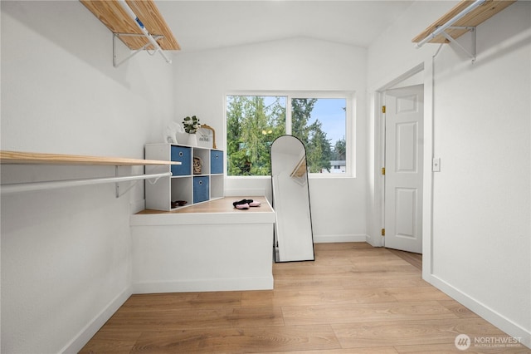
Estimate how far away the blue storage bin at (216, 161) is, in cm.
317.2
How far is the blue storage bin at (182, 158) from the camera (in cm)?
253.1
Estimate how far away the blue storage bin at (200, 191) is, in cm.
285.2
